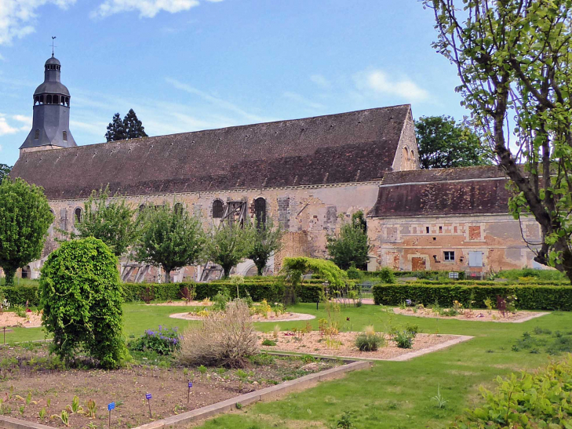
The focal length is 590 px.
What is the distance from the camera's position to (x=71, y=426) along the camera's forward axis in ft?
19.6

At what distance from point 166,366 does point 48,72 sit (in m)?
50.7

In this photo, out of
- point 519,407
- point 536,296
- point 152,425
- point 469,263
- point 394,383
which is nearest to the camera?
point 519,407

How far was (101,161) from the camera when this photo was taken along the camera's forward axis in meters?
46.6

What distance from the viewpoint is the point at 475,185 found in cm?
3160

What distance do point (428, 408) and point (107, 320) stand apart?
4874mm

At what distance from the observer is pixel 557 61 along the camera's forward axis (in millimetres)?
6201

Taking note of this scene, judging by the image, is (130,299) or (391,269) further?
(391,269)

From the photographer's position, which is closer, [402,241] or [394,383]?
[394,383]

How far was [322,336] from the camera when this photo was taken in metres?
12.8

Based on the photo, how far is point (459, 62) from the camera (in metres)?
6.63

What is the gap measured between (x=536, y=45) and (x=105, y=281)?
22.5 ft

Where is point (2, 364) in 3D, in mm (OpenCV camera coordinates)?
(-4333, 2293, 9058)

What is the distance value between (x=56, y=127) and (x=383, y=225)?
34636mm

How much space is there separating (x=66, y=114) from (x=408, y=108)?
32.6 m

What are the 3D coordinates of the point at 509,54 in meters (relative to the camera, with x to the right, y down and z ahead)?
(2.31, -1.65, 6.10)

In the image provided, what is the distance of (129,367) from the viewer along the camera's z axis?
8978mm

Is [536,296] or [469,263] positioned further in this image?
[469,263]

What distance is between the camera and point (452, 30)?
6.55 meters

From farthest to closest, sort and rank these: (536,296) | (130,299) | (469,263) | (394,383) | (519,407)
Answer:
(469,263)
(130,299)
(536,296)
(394,383)
(519,407)

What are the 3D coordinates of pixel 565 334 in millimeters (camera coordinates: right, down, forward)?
(5918, 2543, 12535)

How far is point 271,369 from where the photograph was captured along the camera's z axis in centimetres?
913

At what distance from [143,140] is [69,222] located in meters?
8.50
